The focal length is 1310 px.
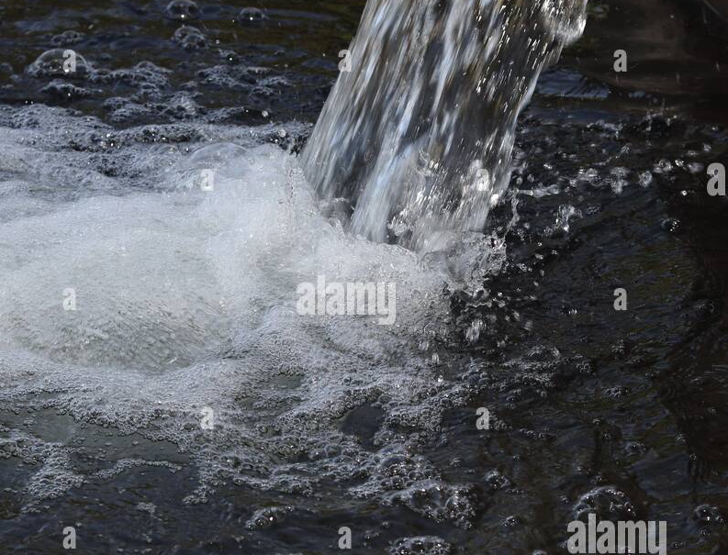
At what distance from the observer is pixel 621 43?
17.7ft

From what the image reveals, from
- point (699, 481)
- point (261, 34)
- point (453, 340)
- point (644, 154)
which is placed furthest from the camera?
point (261, 34)

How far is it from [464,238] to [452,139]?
309 millimetres

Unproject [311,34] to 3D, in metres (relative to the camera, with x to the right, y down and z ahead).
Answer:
(-0.21, -0.98, 5.33)

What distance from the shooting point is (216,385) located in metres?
3.19

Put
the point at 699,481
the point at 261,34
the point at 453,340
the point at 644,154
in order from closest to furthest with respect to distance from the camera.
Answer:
the point at 699,481 → the point at 453,340 → the point at 644,154 → the point at 261,34

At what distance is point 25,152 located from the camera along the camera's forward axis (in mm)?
4406

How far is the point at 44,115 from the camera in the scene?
182 inches

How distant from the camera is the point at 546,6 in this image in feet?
13.2

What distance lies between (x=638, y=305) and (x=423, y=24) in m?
1.11

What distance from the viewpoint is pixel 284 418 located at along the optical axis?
3.07m

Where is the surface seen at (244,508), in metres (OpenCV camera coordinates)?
(-0.25, 0.49, 2.75)

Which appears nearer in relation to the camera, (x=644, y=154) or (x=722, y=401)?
(x=722, y=401)

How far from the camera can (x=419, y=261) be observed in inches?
147

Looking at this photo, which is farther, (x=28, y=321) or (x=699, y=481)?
(x=28, y=321)

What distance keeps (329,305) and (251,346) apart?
0.93 feet

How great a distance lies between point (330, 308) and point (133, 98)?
1.61 metres

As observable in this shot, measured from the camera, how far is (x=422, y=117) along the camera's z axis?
396cm

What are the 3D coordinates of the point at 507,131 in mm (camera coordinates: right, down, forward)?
(436, -444, 4018)

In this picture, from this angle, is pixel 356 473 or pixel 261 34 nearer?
pixel 356 473

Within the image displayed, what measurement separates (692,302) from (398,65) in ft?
3.82

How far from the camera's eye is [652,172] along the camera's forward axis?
4.29 metres

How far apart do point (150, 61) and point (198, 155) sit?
33.4 inches
